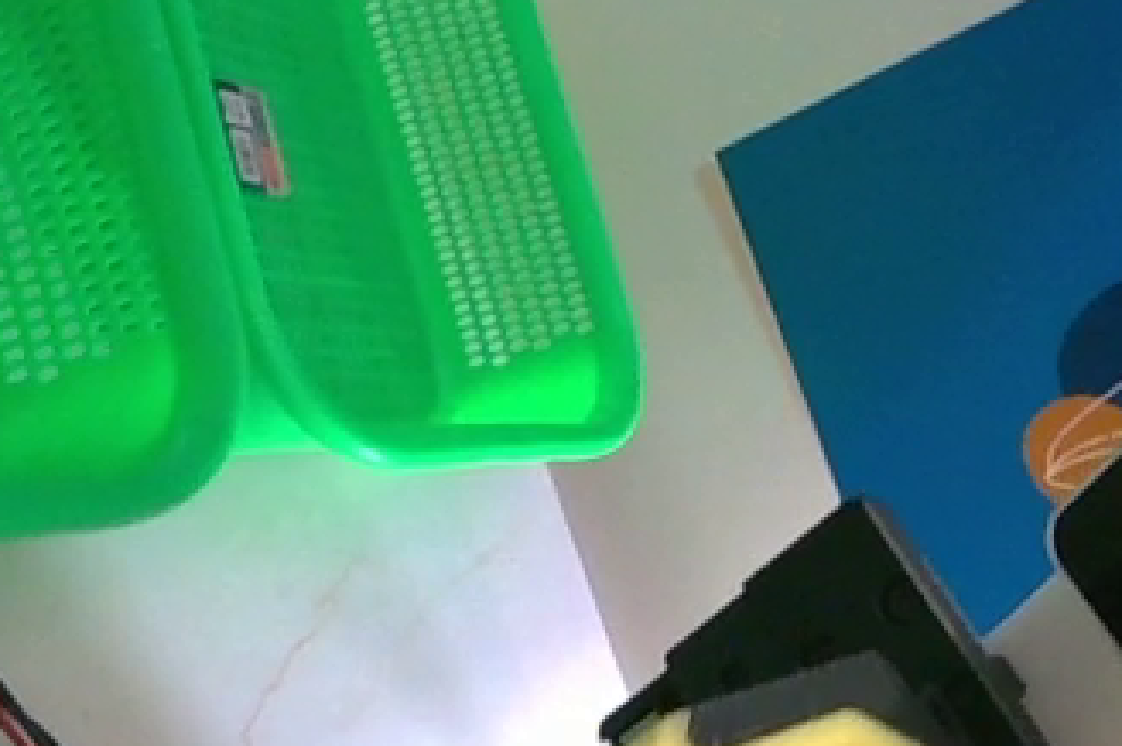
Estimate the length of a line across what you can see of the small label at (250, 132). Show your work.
Actual size ≈ 5.2 cm
Opposite edges: (238, 88), (268, 193)
Size in pixels = √((268 - 238)² + (193 - 88)²) = 109 px
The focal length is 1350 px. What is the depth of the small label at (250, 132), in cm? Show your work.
Depth = focal length · actual size / size in pixels = 1350 · 5.2 / 109 = 64.4 cm
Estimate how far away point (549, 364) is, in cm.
66.8
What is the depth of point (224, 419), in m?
0.421
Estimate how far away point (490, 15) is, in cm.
69.5
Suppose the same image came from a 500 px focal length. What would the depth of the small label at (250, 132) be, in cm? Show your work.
Depth = focal length · actual size / size in pixels = 500 · 5.2 / 109 = 23.9 cm
